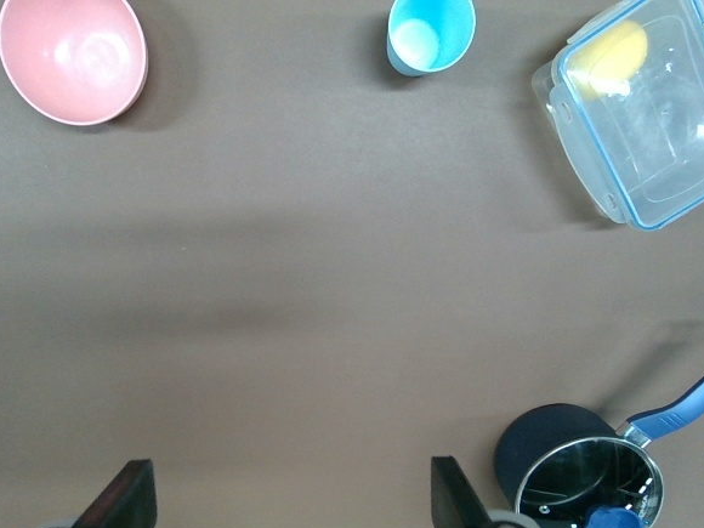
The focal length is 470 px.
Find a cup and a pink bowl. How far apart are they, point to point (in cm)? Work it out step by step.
Cup: pixel (429, 30), depth ≈ 46.7 cm
Pink bowl: pixel (73, 55), depth ≈ 47.8 cm
Gap in the image plane ≈ 36.3 cm
Depth gap = 47.8 − 46.7 = 1.1 cm
Straight-line distance = √(gap in the image plane² + depth gap²) = √(36.3² + 1.1²) = 36.3 cm
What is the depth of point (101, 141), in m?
0.510
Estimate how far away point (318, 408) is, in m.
0.592
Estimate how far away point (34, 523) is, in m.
0.632
